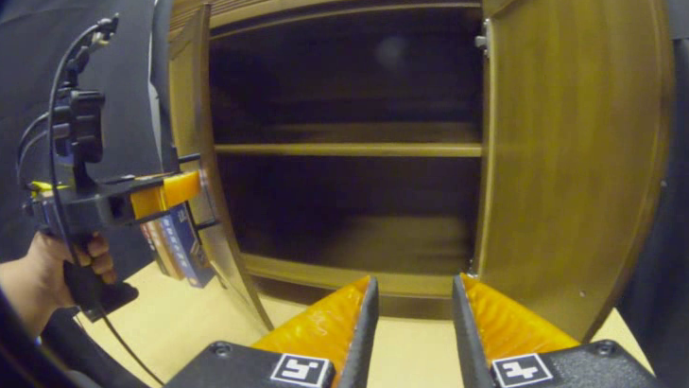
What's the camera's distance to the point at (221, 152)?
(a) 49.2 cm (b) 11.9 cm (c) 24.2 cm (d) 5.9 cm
a

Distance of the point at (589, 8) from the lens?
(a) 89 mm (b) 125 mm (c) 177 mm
a

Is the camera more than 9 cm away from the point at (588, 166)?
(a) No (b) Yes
b

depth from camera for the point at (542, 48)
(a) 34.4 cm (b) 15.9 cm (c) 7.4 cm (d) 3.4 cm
b

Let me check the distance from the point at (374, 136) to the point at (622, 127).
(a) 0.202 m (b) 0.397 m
b

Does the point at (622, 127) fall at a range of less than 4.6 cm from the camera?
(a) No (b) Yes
a

